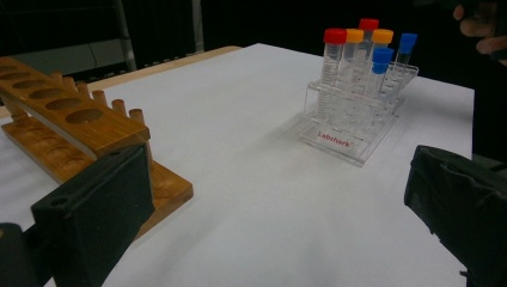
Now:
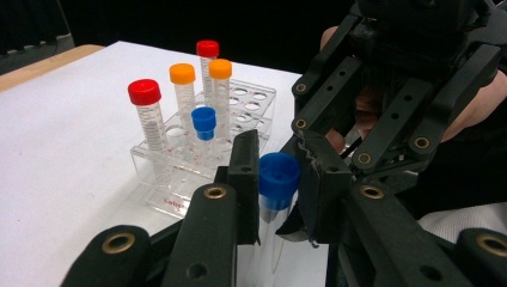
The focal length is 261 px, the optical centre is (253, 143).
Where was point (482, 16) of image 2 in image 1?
out of view
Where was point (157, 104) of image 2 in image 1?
[342, 46]
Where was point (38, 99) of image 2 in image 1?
[209, 71]
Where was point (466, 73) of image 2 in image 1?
out of view
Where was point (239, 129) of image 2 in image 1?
[390, 86]
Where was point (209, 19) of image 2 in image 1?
hidden
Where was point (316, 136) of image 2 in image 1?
moved
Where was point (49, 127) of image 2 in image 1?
[219, 87]
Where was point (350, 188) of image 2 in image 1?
on the gripper
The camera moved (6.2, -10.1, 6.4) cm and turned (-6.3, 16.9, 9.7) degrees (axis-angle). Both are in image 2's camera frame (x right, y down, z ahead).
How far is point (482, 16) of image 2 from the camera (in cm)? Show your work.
In image 1: out of view, so can't triangulate
Depth by eye ≈ 11.1 cm
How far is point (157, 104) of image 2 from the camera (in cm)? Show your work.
In image 1: (342, 46)
Lens distortion: small
Without the rotation = (342, 46) rotated by (6.3, -16.9, -9.7) degrees = (245, 10)
Disparity in y = 10 - 104 = -94 px
Pixels from centre = 10 - 143 = -133 px
Depth = (focal length * move down - pixels from centre * move ahead) / disparity = (261 * (-10.1) - (-133) * 6.4) / (-94) = (-2636.1 - (-851.2)) / (-94) = -1784.9 / (-94) = 19.0 cm
